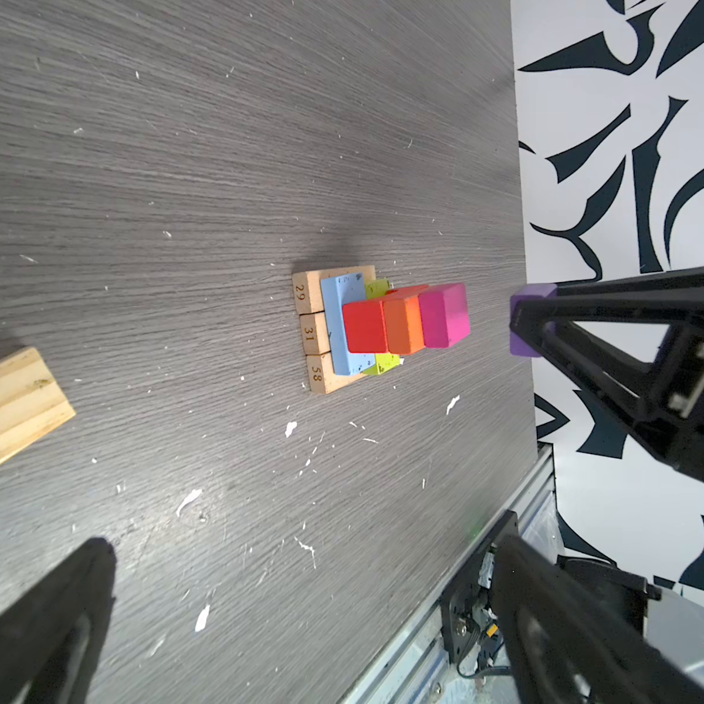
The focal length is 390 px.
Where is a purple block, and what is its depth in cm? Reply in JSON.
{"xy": [443, 304], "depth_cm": 21.4}
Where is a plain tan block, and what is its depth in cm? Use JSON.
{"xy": [9, 404], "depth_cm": 14.0}
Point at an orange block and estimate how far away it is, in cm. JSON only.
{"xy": [400, 301], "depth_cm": 21.7}
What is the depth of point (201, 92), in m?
0.213
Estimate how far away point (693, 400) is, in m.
0.141
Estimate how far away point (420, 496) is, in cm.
36.6
